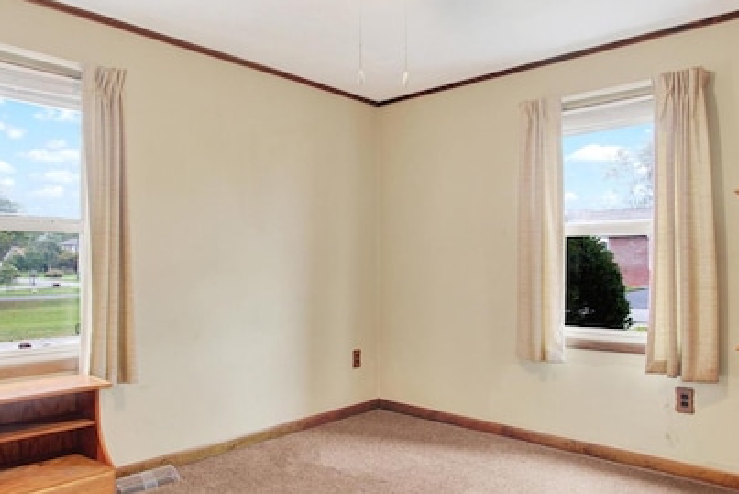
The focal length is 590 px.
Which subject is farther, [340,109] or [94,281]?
[340,109]

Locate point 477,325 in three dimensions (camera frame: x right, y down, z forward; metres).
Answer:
(0.70, 0.52, 3.89)

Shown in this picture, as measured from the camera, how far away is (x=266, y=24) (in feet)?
9.87

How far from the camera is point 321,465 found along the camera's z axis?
3.18 meters

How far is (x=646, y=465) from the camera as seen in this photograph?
126 inches

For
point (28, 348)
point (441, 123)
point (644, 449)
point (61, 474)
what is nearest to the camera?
point (61, 474)

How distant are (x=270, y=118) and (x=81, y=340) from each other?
5.71ft

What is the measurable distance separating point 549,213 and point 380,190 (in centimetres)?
140

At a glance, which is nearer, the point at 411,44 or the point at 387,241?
the point at 411,44

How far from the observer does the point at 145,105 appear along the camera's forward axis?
3.04 m

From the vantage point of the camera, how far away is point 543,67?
142 inches

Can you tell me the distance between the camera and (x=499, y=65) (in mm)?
3680

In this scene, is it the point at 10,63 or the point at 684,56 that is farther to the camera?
the point at 684,56

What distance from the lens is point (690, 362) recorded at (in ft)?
9.63

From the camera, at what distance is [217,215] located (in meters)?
3.37

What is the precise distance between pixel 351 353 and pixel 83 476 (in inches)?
86.8

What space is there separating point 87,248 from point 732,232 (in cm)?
314

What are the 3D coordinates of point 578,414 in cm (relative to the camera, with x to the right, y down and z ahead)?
(120, 97, 346)

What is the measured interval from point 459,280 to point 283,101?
1.65 m

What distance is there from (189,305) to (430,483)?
5.21 feet

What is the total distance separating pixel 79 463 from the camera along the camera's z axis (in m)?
2.38

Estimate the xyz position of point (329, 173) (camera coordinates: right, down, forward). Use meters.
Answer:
(-0.29, -0.51, 4.08)

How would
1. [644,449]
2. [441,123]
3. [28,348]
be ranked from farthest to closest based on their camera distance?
[441,123], [644,449], [28,348]
